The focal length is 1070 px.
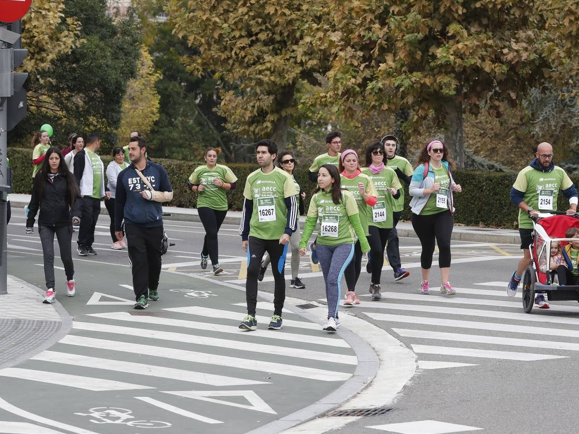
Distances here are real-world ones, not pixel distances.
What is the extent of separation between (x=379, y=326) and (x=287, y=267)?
210 inches

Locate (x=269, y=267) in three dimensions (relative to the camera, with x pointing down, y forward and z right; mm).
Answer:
(772, 16186, -306)

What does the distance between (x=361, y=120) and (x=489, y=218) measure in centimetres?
2304

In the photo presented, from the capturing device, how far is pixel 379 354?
9.52 meters

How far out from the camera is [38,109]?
46.6m

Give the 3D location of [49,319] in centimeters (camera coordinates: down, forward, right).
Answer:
(104, 1074, -242)

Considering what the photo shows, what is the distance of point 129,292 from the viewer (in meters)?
13.0

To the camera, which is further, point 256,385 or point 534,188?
point 534,188

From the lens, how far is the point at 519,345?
9.88 m

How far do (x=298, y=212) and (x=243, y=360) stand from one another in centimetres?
222

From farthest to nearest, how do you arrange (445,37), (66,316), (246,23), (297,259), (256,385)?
(246,23) → (445,37) → (297,259) → (66,316) → (256,385)

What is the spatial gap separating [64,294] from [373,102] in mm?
14700

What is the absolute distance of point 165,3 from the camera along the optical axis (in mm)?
67937

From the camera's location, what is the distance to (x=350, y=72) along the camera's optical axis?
26537 millimetres

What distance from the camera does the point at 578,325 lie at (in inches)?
432

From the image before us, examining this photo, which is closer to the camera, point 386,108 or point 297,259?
point 297,259

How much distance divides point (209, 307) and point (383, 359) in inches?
125

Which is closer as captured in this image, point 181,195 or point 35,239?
point 35,239

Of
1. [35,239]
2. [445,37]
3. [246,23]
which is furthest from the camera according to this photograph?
[246,23]

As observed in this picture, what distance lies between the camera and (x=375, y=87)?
1002 inches

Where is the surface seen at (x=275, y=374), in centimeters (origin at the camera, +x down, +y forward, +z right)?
(124, 840, -11)

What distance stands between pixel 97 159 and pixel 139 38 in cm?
3432

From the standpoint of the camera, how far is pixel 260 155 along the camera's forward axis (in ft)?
35.1
